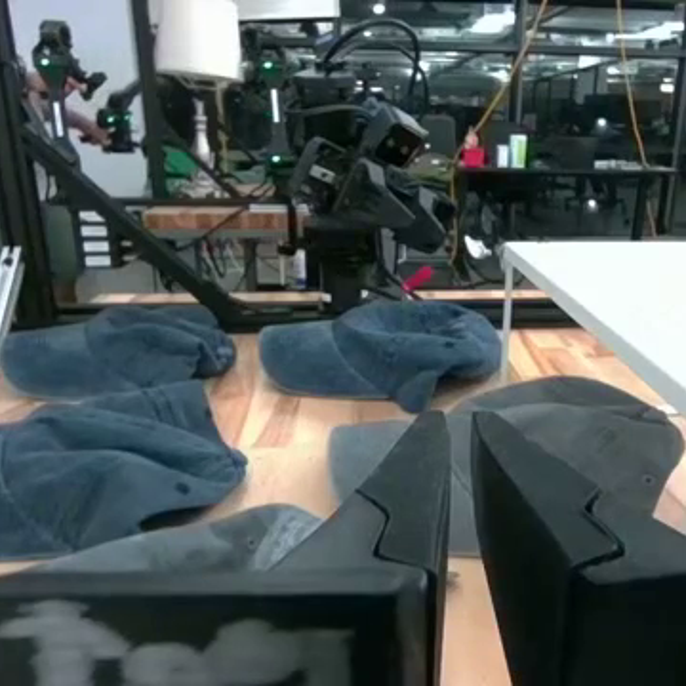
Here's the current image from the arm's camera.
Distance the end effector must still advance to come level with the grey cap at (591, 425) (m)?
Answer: around 0.264 m
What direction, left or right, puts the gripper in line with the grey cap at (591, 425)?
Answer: right
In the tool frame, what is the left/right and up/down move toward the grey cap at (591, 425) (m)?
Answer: right: 0.106 m and down: 0.138 m
